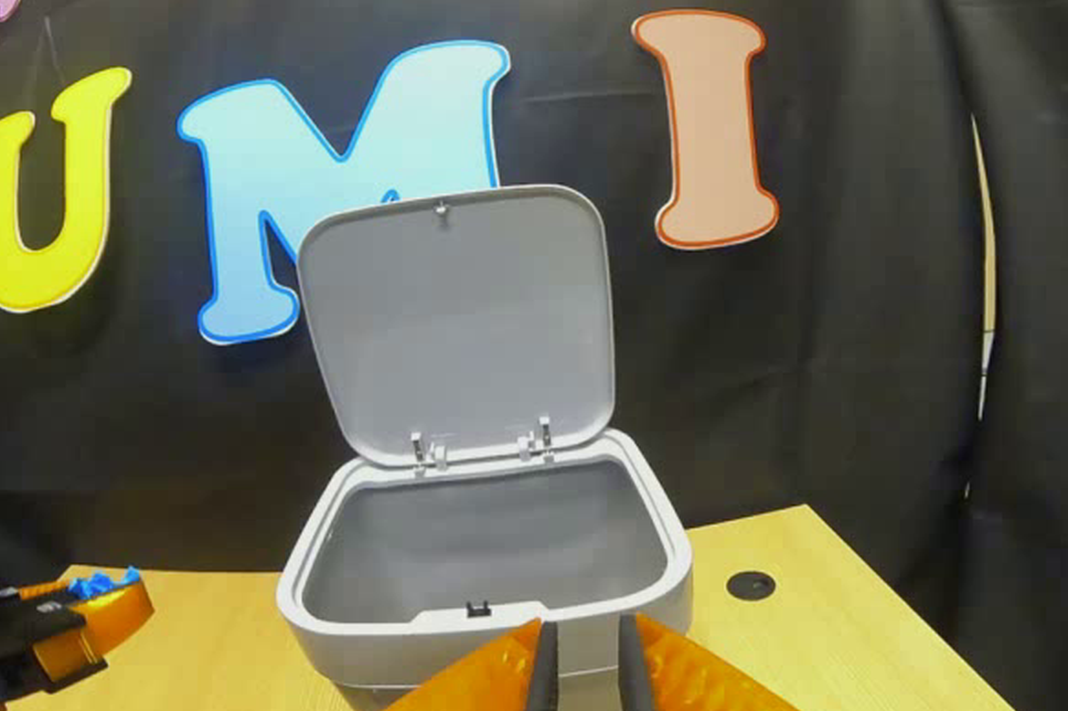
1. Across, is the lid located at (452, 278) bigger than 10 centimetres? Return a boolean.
True
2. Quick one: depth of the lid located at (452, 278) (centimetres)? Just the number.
34.0
